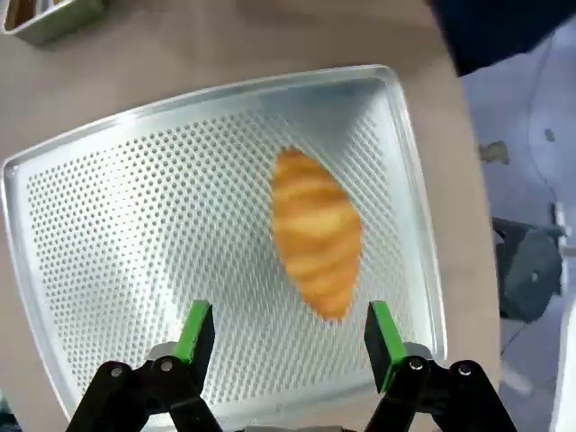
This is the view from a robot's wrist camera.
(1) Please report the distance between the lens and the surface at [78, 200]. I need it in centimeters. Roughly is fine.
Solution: Around 26 cm
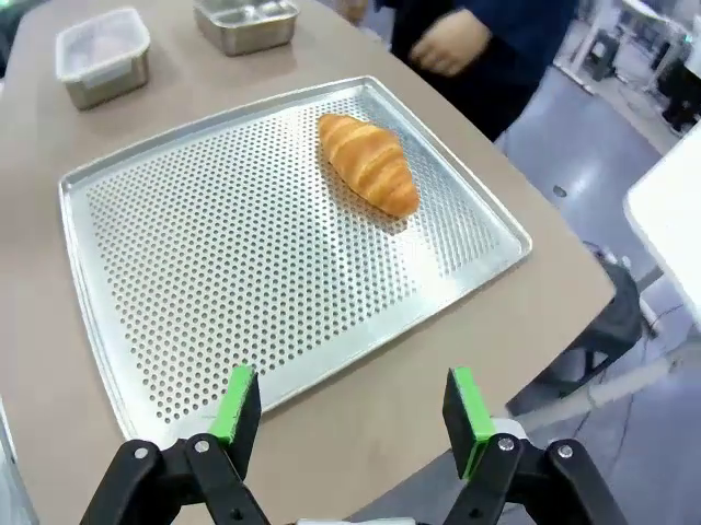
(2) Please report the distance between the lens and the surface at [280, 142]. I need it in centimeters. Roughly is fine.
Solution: Around 41 cm
